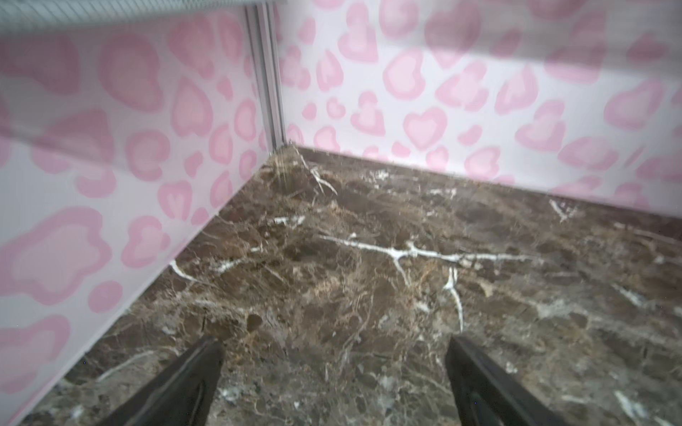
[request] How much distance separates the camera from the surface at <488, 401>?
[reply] 7.9 cm
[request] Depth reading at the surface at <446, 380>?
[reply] 20.8 cm
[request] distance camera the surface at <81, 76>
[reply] 20.8 cm
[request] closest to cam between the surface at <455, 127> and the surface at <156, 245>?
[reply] the surface at <156, 245>
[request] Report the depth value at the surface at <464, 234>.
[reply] 33.1 cm
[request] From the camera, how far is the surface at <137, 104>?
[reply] 25.6 cm
